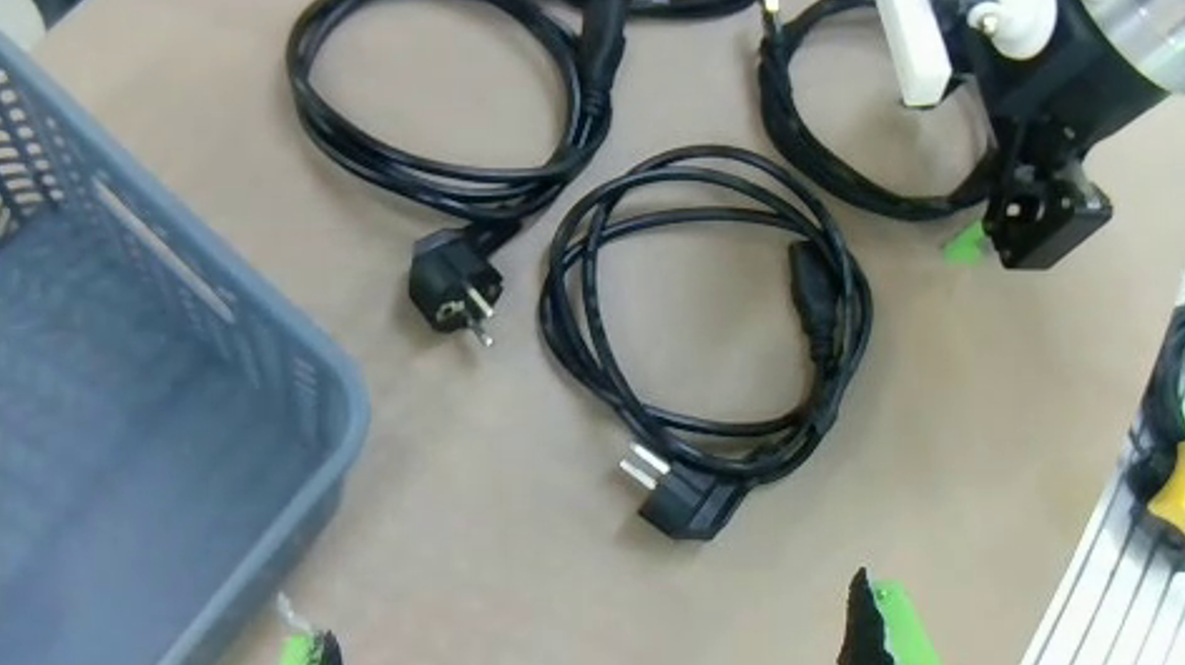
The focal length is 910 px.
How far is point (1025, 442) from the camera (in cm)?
46.0
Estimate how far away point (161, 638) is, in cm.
33.3
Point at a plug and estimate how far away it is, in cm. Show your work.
Position in the image: (453, 287)
Edges: (445, 332), (465, 231)
Apparent size = √((465 − 445)² + (332 − 231)²) = 103 px
True size ≈ 4.4 cm
Depth = focal length × true size / apparent size = 910 × 4.4 / 103 = 38.9 cm
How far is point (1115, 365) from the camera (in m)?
0.491
